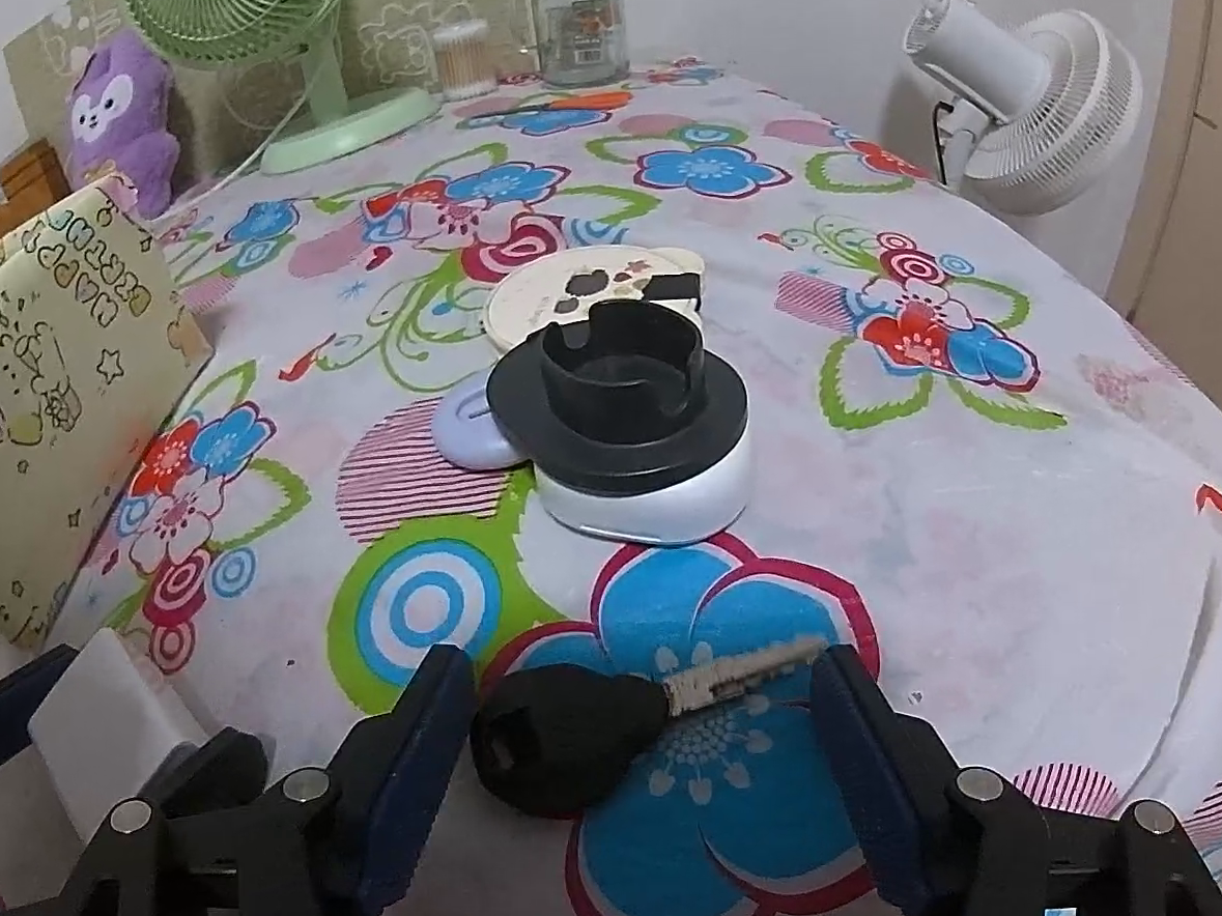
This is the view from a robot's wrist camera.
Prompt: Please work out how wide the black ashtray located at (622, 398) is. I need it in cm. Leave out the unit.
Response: 4.9

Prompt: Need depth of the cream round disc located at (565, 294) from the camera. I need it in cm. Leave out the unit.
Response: 21.0

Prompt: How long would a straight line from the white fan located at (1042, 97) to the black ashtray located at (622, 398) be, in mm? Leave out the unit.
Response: 698

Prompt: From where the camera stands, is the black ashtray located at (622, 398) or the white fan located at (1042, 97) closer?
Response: black ashtray

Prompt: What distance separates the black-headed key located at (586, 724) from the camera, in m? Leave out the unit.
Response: 0.116

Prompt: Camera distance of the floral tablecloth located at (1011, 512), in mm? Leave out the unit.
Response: 145

